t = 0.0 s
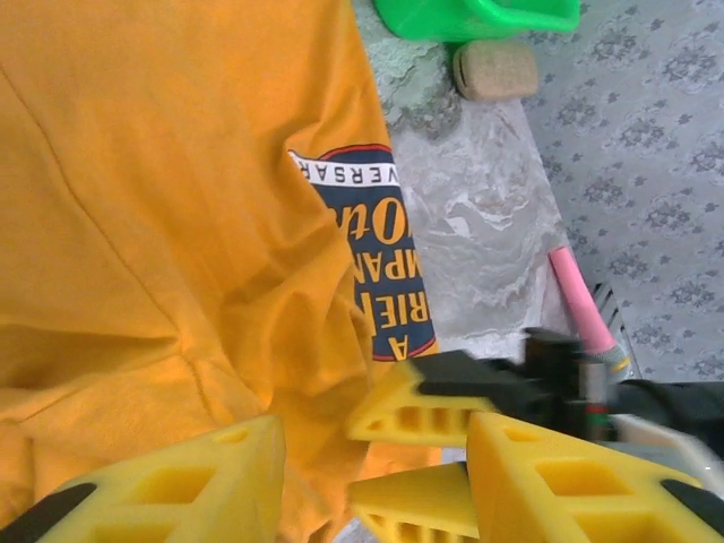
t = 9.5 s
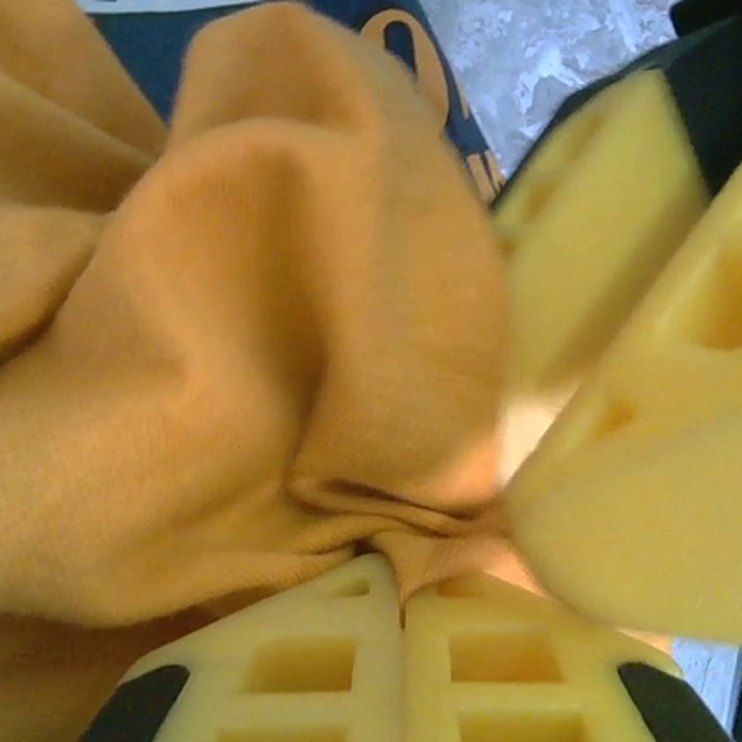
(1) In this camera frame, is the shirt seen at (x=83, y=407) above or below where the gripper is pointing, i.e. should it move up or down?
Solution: up
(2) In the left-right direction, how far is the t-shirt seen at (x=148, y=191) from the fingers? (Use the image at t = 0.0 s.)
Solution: left 115 millimetres
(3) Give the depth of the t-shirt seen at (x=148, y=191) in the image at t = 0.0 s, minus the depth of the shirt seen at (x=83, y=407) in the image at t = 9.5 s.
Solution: 152 millimetres
